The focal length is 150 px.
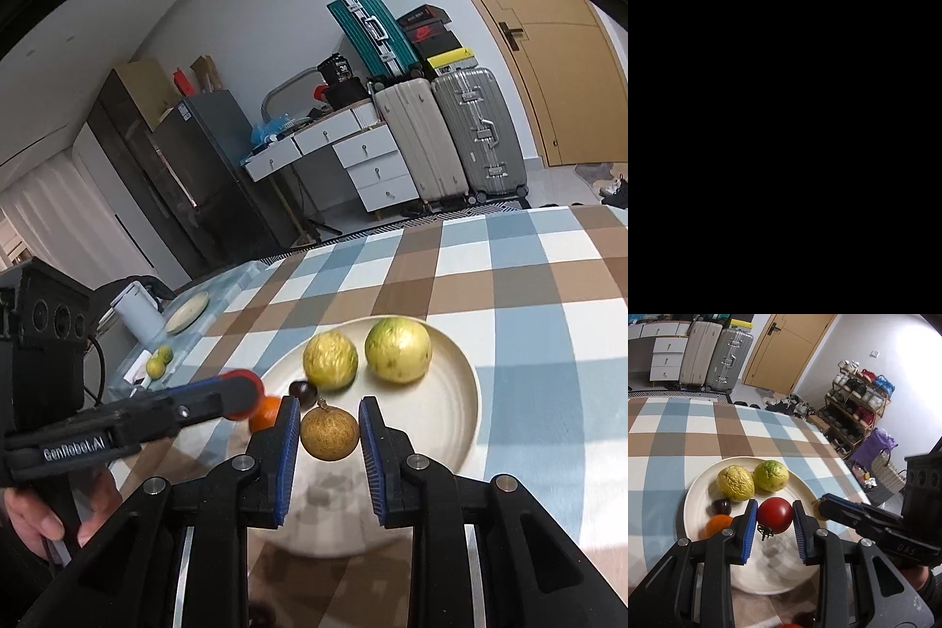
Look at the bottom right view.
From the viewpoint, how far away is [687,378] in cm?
103.5

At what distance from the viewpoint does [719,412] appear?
328mm

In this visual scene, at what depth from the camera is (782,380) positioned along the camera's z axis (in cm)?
210.1

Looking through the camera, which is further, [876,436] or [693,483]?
[876,436]

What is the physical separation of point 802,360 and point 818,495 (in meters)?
2.433

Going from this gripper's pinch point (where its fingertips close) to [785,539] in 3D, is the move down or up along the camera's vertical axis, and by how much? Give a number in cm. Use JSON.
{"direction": "down", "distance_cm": 6.7}

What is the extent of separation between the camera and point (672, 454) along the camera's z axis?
7.47 inches

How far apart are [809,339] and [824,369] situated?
0.563m

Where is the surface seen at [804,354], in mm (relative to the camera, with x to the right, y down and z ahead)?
(341, -1831, 1806)

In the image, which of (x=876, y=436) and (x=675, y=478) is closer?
(x=675, y=478)

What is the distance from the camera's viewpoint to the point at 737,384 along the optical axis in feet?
5.813

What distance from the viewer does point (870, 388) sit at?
117.4 cm

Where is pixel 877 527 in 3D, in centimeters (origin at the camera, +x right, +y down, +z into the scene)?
(8.9, 5.5, 11.5)

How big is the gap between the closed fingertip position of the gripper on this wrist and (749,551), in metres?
0.059

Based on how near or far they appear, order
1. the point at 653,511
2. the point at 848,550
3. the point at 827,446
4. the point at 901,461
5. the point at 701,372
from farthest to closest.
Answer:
the point at 901,461
the point at 701,372
the point at 827,446
the point at 653,511
the point at 848,550

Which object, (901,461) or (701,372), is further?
(901,461)

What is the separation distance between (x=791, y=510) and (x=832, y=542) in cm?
5.2

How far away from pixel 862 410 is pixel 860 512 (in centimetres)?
152.0

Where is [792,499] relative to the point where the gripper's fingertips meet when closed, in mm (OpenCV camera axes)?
(21, 18, 115)

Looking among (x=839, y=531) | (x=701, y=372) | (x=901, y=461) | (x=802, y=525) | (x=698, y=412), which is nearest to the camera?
(x=802, y=525)

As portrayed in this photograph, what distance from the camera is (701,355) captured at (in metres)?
0.920

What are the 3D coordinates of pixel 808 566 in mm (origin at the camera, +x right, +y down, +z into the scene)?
(33, 124, 163)

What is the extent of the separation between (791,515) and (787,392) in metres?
2.619

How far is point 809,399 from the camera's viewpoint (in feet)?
7.089

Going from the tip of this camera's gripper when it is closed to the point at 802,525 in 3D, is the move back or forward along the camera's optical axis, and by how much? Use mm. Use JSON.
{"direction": "back", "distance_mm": 41}

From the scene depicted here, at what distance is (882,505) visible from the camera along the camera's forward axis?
55.29 inches

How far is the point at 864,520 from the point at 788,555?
11.2 cm
